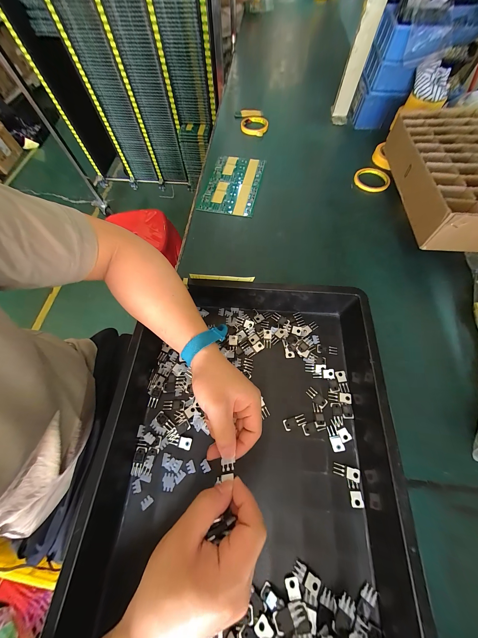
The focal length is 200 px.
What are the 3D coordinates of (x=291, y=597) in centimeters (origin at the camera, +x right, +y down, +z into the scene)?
(6.2, 33.0, 24.0)

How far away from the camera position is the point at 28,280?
0.222m

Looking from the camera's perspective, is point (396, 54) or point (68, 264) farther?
point (396, 54)

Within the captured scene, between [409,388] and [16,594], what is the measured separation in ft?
4.445

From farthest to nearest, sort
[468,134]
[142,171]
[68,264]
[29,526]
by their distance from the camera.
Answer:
[142,171], [468,134], [29,526], [68,264]

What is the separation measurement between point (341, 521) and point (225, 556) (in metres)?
0.208

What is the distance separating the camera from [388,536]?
0.262 meters

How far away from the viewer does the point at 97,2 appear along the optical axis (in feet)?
2.496

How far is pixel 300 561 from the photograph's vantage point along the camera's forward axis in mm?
256

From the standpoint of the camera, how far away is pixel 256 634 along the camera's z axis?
0.736ft

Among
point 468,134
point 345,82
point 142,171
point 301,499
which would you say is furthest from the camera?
point 142,171

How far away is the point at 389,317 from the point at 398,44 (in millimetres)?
777

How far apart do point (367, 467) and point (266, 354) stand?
214 mm

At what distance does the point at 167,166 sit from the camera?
122.1 cm

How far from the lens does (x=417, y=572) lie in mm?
202

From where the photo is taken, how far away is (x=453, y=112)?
0.500 metres

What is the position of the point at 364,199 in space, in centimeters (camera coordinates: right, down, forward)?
(33.9, -32.4, 54.9)

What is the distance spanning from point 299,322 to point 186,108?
49.35 inches

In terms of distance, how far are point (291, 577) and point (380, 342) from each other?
360mm

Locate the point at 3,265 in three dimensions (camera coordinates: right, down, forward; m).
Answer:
(-0.234, -0.053, 0.201)

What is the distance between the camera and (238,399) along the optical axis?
0.231m

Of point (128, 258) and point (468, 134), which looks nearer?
point (128, 258)
